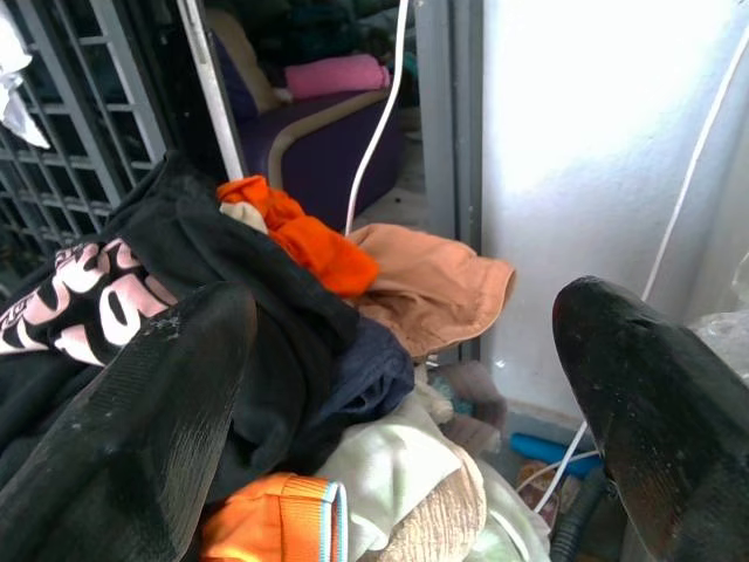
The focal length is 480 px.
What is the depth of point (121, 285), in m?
0.252
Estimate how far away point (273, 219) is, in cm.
37.5
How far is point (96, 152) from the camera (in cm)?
105.8
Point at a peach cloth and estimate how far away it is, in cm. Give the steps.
Pixel: (344, 269)
Endpoints: (234, 181), (367, 287)
Span in pixels = √((367 - 234)² + (287 - 181)²) = 170 px
Physical span ≈ 13.4 cm
Distance = focal length × physical span / span in pixels = 480 × 13.4 / 170 = 37.8 cm
